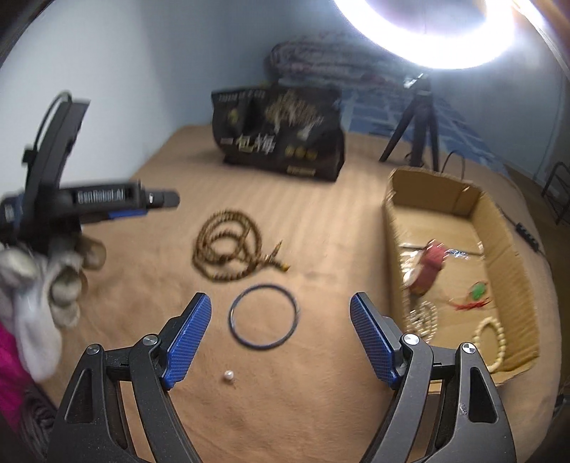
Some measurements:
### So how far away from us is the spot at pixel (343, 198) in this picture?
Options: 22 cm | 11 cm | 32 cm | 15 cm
32 cm

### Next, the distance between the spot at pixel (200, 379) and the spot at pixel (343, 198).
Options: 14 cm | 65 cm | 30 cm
30 cm

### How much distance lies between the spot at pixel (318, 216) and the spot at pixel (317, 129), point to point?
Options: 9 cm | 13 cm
13 cm

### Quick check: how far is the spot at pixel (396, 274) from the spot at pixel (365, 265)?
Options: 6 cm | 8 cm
6 cm

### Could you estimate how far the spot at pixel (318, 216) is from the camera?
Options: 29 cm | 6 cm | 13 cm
29 cm

